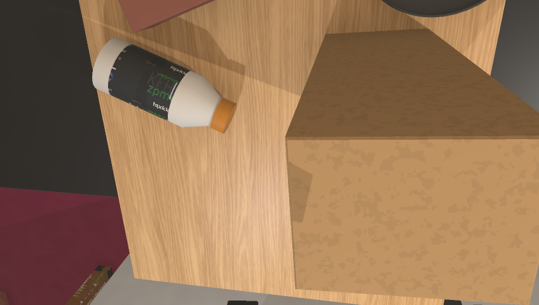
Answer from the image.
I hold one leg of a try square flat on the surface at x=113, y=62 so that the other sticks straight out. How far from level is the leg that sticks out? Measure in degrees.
60°

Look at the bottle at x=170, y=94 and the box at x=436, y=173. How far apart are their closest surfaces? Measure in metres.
0.079 meters

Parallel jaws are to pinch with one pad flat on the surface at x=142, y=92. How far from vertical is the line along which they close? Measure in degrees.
1°

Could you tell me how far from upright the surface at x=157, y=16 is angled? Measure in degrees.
90°

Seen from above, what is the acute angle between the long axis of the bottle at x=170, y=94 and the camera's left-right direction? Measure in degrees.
22°

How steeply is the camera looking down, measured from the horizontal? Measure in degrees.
64°

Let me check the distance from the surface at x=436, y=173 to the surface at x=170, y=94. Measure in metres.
0.260 meters

